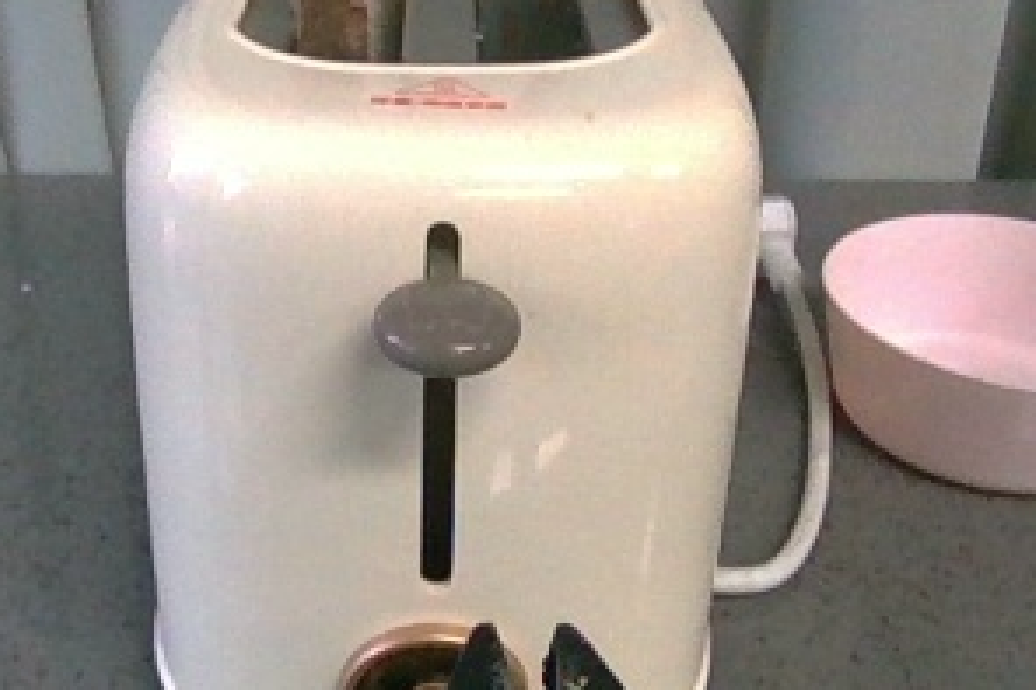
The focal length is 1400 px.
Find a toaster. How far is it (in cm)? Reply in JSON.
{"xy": [446, 271], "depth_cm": 24.6}
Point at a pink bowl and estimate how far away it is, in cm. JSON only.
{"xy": [1013, 352], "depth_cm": 48.6}
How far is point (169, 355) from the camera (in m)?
0.274
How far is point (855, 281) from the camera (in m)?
0.468
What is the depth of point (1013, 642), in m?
0.366
